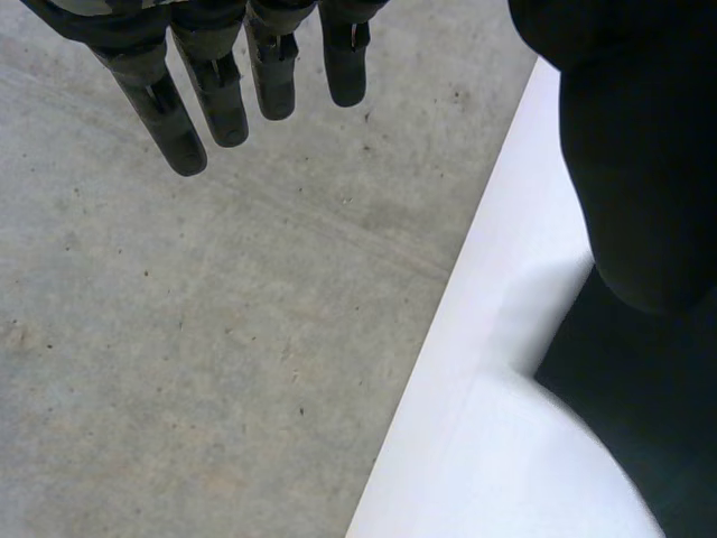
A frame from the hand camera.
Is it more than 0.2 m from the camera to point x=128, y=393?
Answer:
yes
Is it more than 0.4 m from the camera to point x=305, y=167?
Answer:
yes
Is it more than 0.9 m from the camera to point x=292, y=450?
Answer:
no
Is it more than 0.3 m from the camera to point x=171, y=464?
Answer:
yes
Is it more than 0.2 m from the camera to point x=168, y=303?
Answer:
yes
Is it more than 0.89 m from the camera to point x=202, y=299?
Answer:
no
